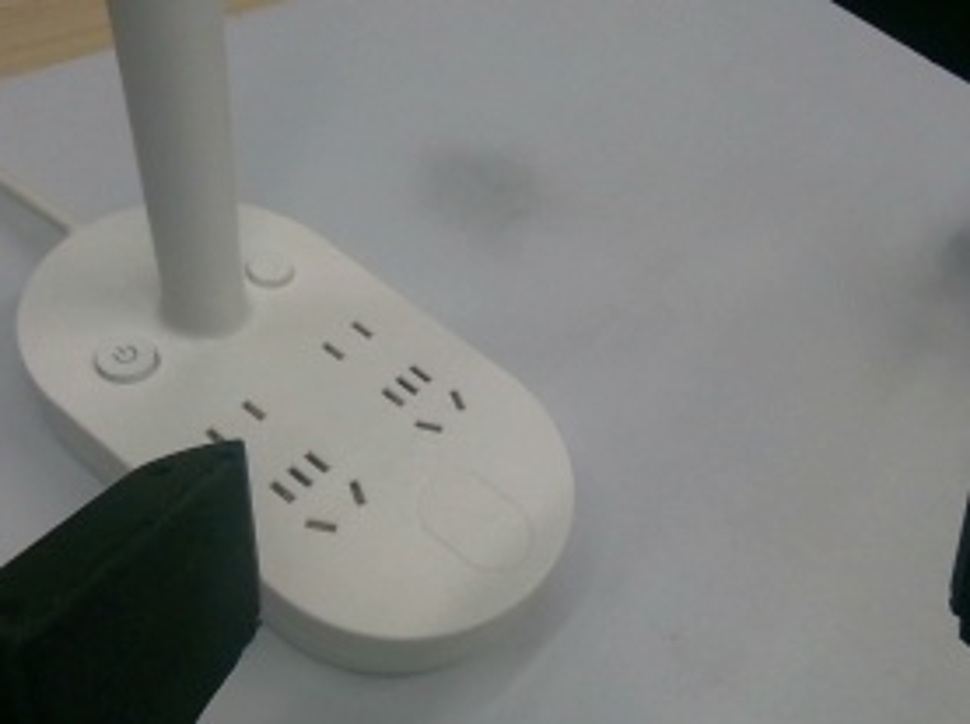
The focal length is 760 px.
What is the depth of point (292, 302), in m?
0.24
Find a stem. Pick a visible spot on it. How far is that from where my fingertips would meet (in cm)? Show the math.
Where the fingertips would meet: at (600, 470), depth ≈ 11.4 cm
Stem: at (180, 159), depth ≈ 17.4 cm
Ahead = object depth − fingertip depth = 17.4 − 11.4 = 6.0 cm
Right of the fingertips ≈ -9.1 cm
Down from the fingertips ≈ -6.8 cm
Straight-line distance = √(ahead² + right² + down²) = √(6.0² + (-9.1)² + (-6.8)²) = 12.8 cm
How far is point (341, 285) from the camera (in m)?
0.24
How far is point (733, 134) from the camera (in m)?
0.42
